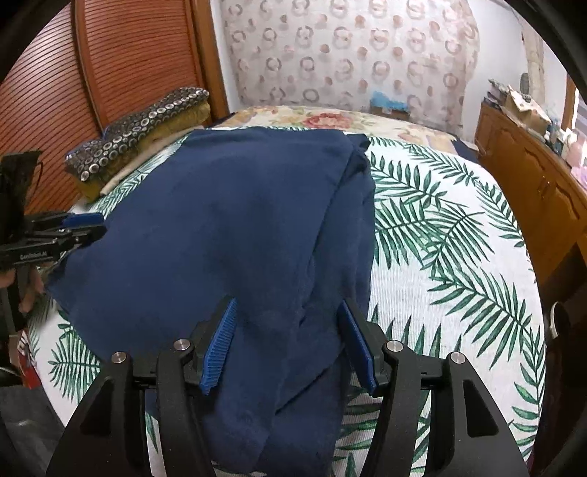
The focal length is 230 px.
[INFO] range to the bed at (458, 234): 16.4 centimeters
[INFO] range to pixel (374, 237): 16.2 centimeters
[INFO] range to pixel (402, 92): 143.0 centimeters
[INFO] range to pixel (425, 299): 13.1 centimeters
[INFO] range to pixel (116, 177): 29.3 centimeters
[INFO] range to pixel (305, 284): 12.6 centimeters
